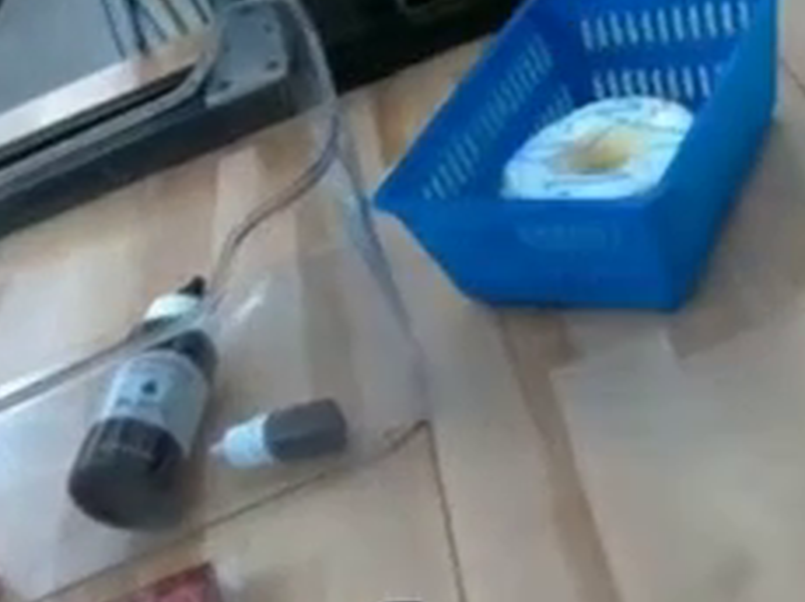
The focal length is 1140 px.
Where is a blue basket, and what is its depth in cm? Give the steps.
Position in the image: (666, 33)
Edges: (427, 126), (760, 137)
Span in pixels = √((760 − 427)² + (137 − 126)²) = 333 px
Physical span ≈ 12.4 cm
Distance from the camera = focal length × physical span / span in pixels = 1140 × 12.4 / 333 = 42.5 cm
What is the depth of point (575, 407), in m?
0.38
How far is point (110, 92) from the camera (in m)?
0.69
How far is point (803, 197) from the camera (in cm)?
41.9
